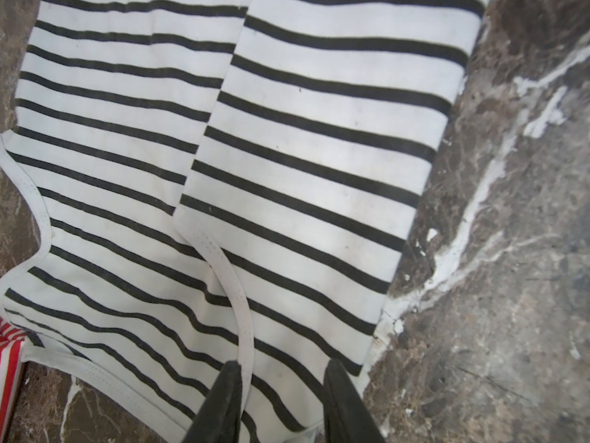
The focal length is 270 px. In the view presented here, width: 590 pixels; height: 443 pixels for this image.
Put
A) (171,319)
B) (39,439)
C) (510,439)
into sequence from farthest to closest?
(39,439) > (171,319) > (510,439)

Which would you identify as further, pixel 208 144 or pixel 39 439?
pixel 39 439

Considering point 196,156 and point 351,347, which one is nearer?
point 351,347

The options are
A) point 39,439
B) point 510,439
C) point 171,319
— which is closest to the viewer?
point 510,439

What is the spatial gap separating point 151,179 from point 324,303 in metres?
0.127

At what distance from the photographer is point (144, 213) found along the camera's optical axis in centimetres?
17.0

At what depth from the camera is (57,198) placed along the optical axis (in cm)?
19.2

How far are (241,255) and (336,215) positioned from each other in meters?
0.055

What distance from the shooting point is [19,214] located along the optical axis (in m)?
0.208

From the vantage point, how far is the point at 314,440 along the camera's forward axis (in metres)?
0.138

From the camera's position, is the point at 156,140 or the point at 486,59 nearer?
the point at 486,59

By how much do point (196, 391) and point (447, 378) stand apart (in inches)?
5.35

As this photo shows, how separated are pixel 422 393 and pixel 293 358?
6.0 centimetres

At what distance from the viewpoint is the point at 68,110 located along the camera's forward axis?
19.0 centimetres

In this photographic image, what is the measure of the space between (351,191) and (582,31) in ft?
0.331

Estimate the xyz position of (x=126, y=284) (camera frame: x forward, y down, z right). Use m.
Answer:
(0.174, 0.039, -0.113)

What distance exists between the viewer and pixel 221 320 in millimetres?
152

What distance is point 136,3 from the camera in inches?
6.71

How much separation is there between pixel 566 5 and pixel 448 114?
5.4cm

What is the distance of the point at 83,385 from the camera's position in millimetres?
188

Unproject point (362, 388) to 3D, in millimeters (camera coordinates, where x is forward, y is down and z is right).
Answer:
(132, 75, 32)

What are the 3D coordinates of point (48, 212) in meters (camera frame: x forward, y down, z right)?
(0.195, -0.007, -0.187)

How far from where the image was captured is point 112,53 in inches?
6.96
